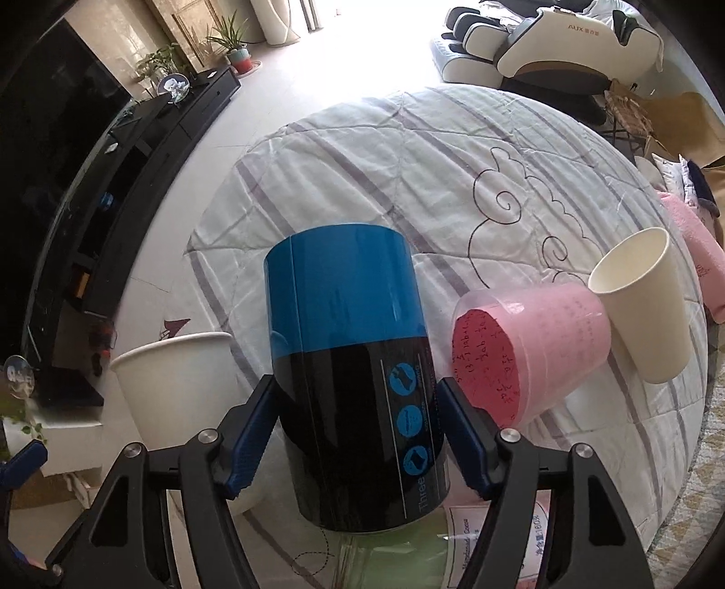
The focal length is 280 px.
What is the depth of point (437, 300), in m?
0.154
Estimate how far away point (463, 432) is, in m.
0.078
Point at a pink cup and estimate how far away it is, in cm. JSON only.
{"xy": [530, 354], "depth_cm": 8.7}
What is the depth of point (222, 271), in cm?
17.2
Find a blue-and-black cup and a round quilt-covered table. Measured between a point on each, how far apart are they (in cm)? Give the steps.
Blue-and-black cup: at (357, 376), depth ≈ 8.8 cm
Round quilt-covered table: at (408, 172), depth ≈ 17.2 cm
Offset across the image ≈ 12.1 cm
Depth offset = 17.2 - 8.8 = 8.4 cm
Total distance = sqrt(offset across the image^2 + depth offset^2) = sqrt(12.1^2 + 8.4^2) = 14.7 cm
